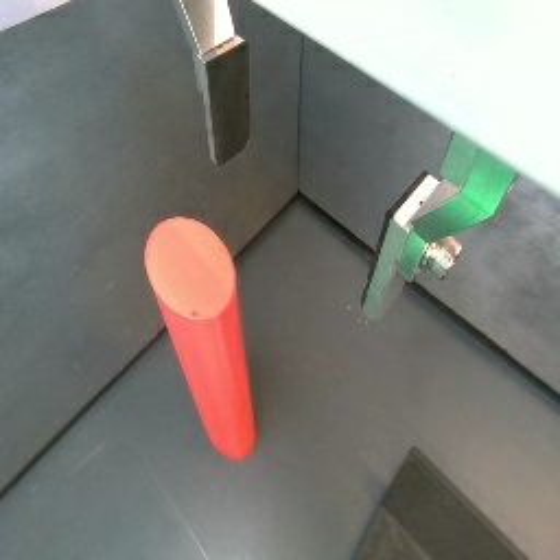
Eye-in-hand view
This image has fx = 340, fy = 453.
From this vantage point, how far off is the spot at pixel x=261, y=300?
0.332m
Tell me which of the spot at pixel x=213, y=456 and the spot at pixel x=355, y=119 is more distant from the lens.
The spot at pixel x=355, y=119
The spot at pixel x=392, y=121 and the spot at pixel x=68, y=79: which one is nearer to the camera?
The spot at pixel x=68, y=79
